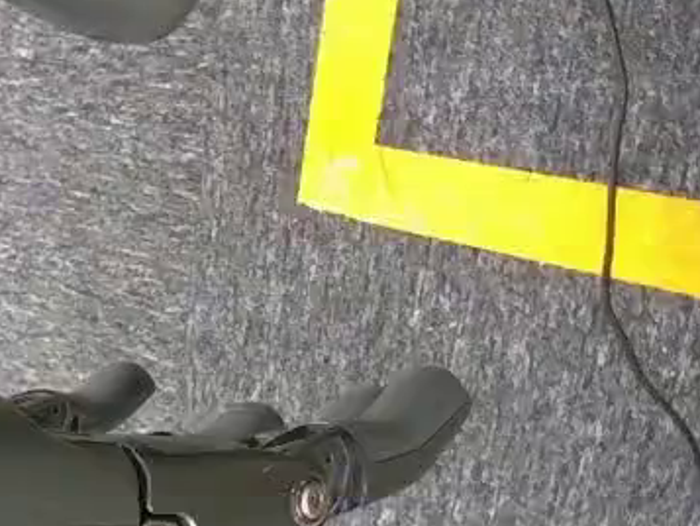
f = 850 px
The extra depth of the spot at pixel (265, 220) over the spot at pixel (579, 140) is 86 mm.
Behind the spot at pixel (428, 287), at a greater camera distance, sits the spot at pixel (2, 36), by 113 mm.
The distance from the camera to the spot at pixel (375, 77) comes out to 510 mm.
